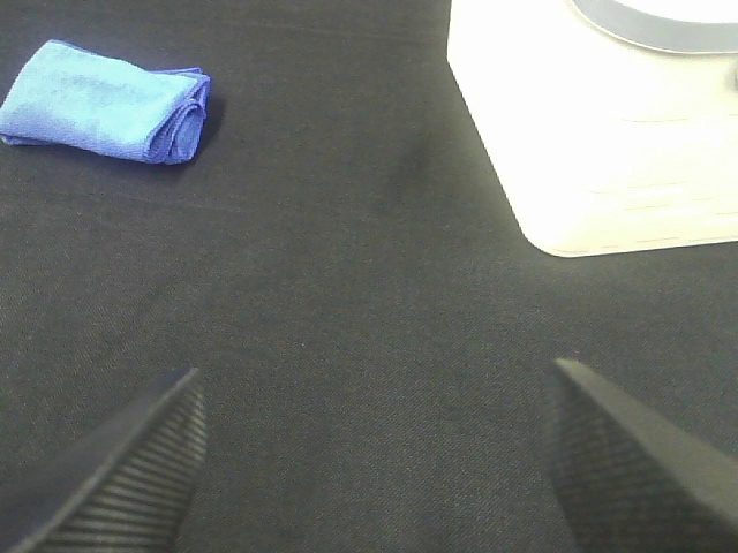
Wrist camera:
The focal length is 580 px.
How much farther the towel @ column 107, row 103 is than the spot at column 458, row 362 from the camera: 0.11 meters.
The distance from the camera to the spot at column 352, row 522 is 0.33 meters.
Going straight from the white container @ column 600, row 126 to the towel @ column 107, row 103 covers 0.40 meters.
